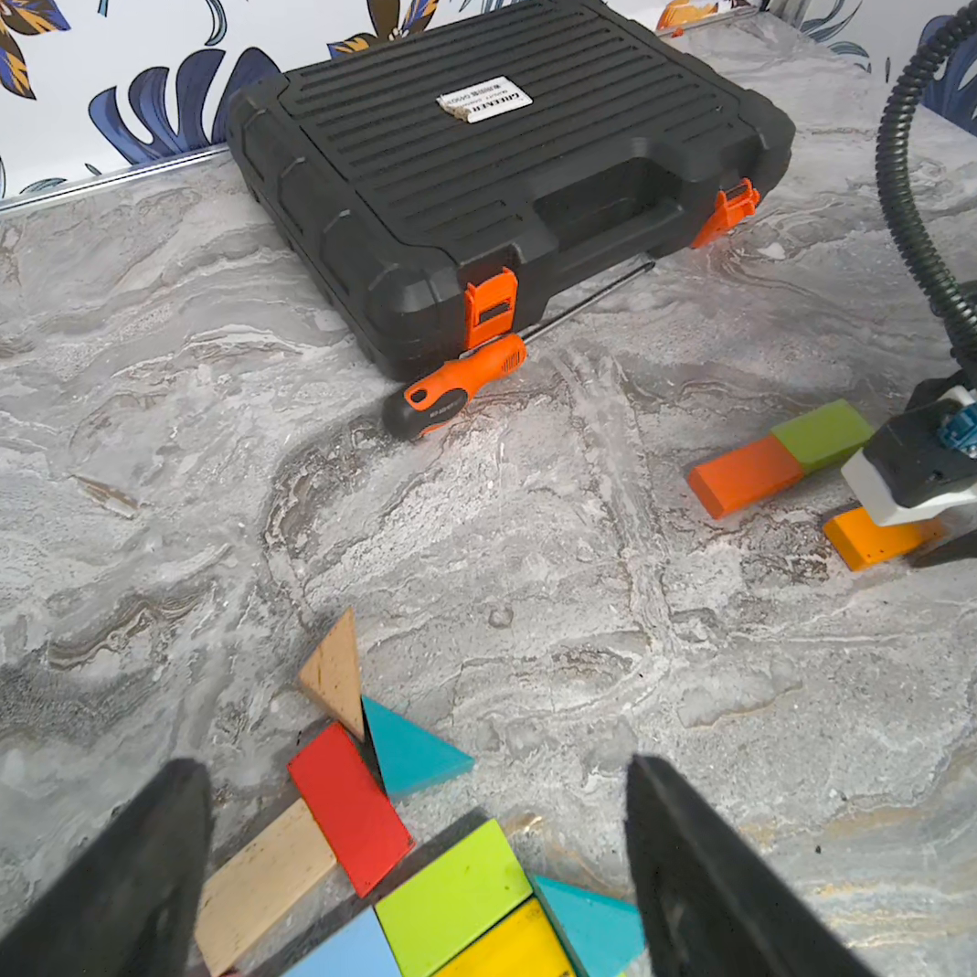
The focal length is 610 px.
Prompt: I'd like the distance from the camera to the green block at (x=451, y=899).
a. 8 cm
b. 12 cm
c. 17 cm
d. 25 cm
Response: d. 25 cm

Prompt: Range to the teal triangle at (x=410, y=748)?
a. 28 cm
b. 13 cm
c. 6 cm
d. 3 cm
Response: a. 28 cm

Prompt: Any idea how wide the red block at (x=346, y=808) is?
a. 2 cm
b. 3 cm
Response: b. 3 cm

